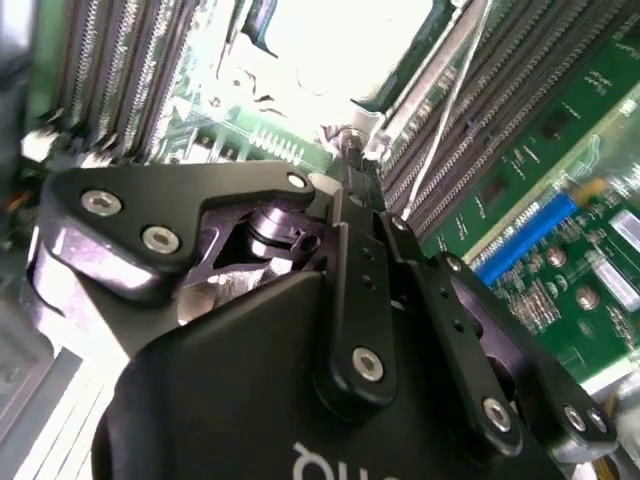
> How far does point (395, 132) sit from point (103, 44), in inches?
4.2 inches.
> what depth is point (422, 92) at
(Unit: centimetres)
14.1 centimetres.
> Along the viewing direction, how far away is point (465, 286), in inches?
4.6 inches.
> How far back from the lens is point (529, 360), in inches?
4.0 inches.
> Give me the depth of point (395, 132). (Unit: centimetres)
15.0 centimetres.
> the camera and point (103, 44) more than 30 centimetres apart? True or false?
False.
